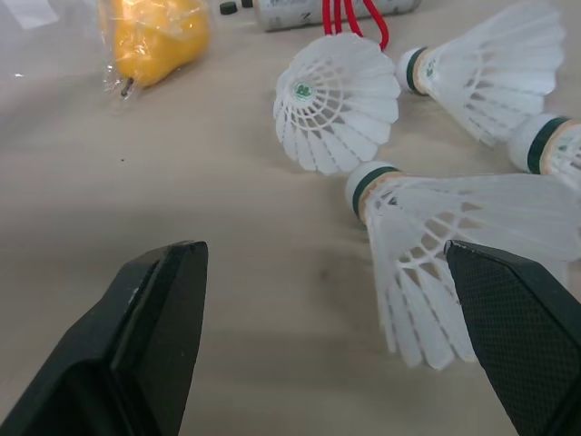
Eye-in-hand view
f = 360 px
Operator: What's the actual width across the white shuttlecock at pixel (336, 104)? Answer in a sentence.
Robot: The white shuttlecock at pixel (336, 104) has a width of 0.07 m.
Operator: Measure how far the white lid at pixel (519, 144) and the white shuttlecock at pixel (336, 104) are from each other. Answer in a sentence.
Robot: A straight line from the white lid at pixel (519, 144) to the white shuttlecock at pixel (336, 104) would be 0.10 m long.
